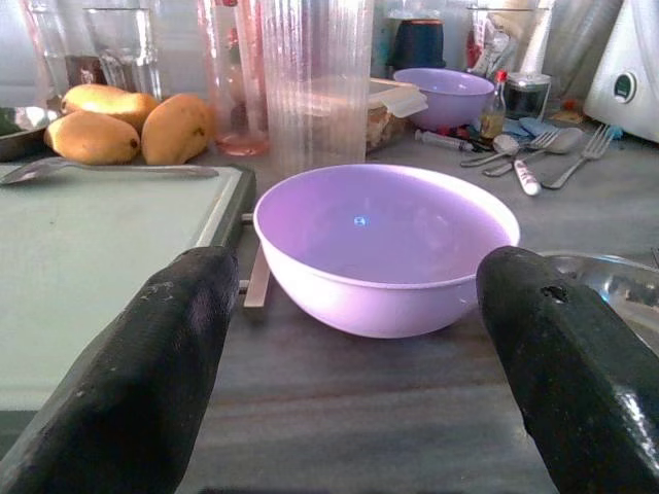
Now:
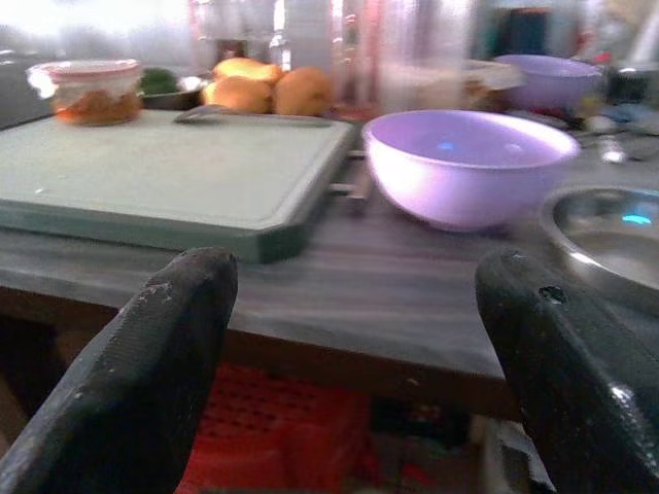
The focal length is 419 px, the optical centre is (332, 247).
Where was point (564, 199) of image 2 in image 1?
hidden
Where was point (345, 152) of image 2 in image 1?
[237, 214]
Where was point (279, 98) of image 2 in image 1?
[147, 140]
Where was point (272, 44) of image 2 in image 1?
[136, 64]
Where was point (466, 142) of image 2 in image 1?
[383, 205]
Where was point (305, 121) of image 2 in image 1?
[183, 173]
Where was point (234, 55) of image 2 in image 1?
[90, 76]
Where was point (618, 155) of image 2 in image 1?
[534, 187]
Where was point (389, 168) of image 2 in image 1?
[293, 279]
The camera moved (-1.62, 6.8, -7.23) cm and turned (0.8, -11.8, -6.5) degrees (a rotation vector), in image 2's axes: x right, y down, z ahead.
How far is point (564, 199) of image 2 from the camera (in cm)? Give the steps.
In image 1: hidden, so can't triangulate
Estimated depth ~ 27.7 cm
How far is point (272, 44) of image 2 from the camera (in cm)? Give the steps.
In image 1: (136, 64)
Lens distortion: small
Corrected for the turn = (136, 64) rotated by (-0.8, 11.8, 6.5) degrees = (253, 68)
Disparity in y = 68 - 44 = 24 px
Pixels from centre = 68 - 247 = -179 px
Depth = (focal length * move down - pixels from centre * move ahead) / disparity = (419 * 6.8 - (-179) * (-7.23)) / 24 = (2849.2 - 1294.17) / 24 = 1555.03 / 24 = 64.8 cm
